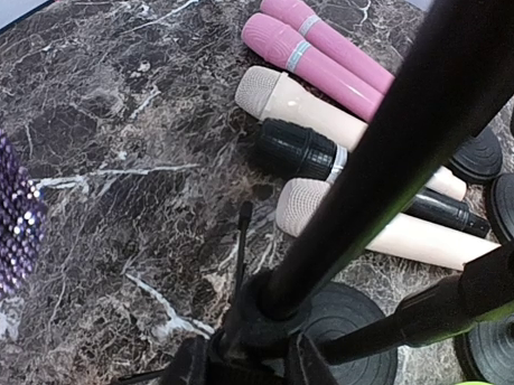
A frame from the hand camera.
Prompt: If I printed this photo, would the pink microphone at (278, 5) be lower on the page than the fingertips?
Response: No.

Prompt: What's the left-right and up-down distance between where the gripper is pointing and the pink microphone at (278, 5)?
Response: Right: 1.6 inches and up: 2.7 inches.

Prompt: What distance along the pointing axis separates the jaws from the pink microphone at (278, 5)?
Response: Approximately 15.2 inches.

